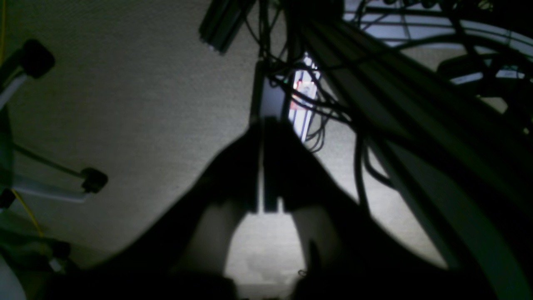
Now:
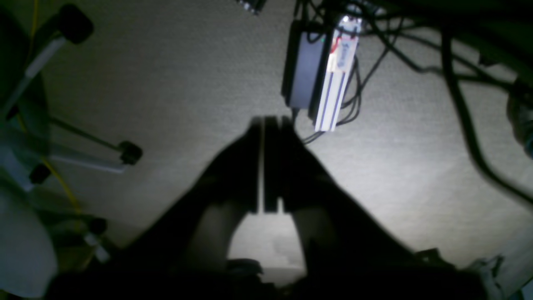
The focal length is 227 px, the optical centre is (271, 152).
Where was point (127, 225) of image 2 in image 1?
[93, 249]
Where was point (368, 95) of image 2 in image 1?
[332, 128]
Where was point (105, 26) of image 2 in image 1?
[66, 59]
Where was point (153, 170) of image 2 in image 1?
[121, 195]
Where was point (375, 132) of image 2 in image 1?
[340, 160]
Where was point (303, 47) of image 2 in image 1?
[267, 86]
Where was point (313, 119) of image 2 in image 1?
hidden
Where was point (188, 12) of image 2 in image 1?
[154, 50]
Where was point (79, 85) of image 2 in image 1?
[39, 113]
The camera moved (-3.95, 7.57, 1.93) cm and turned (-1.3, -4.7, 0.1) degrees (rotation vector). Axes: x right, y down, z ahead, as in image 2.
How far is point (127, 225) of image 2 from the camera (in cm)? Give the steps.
In image 1: (93, 249)
Lens distortion: small
Corrected for the turn = (93, 249) rotated by (1.3, 4.7, -0.1) degrees = (123, 238)
Shift in y = 238 - 225 = 13 px
Pixels from centre = 238 - 152 = 86 px
Depth = (focal length * move down - pixels from centre * move ahead) / shift = (227 * 7.57 - 86 * 1.93) / 13 = (1718.39 - 165.98) / 13 = 1552.41 / 13 = 119.4 cm
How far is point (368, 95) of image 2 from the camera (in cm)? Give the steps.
In image 1: (332, 128)
Lens distortion: small
Corrected for the turn = (332, 128) rotated by (1.3, 4.7, -0.1) degrees = (353, 122)
Shift in y = 122 - 95 = 27 px
Pixels from centre = 122 - 152 = -30 px
Depth = (focal length * move down - pixels from centre * move ahead) / shift = (227 * 7.57 - (-30) * 1.93) / 27 = (1718.39 - (-57.9)) / 27 = 1776.29 / 27 = 65.8 cm
